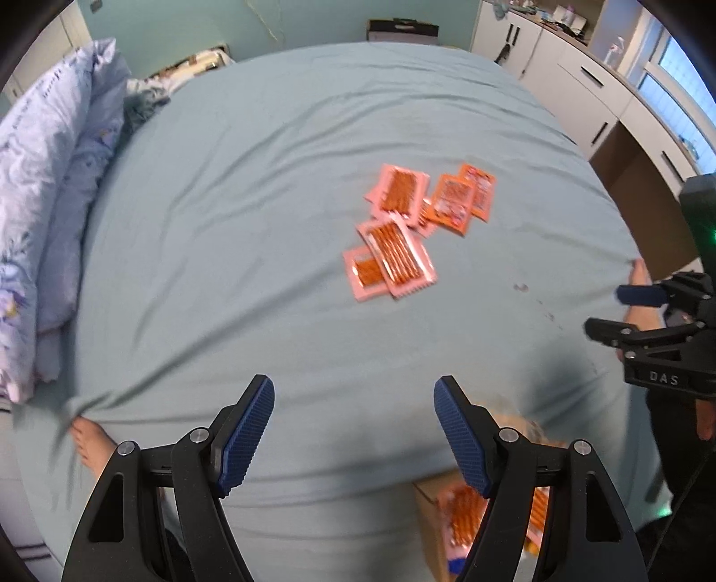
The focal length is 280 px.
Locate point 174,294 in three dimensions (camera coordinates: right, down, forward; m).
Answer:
(-0.235, -0.012, 0.306)

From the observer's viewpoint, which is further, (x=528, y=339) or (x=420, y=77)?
(x=420, y=77)

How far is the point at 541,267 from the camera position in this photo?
328 mm

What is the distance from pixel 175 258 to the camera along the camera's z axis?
1.057ft

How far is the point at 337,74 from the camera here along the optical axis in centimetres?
47.8

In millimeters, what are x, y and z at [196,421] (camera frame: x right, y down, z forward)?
(-182, 134, 258)

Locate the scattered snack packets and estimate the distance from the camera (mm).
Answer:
[394,251], 324 mm

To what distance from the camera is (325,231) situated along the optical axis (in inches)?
13.22

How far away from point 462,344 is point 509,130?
47.4 cm

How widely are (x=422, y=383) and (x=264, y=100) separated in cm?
59.7

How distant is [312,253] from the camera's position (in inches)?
12.83

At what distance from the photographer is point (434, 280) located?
1.042ft

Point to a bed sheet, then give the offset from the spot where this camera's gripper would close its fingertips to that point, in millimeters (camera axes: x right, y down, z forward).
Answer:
[251,251], offset (-130, -101, 196)

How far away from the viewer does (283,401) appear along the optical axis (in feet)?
0.893

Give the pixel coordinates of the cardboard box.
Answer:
[430, 515]

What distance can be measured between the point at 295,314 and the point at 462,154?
370 millimetres

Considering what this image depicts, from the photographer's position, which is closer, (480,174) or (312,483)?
(312,483)

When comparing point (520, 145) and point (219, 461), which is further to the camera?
point (520, 145)

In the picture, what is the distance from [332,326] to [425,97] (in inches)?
20.19

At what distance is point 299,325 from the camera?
0.981 feet
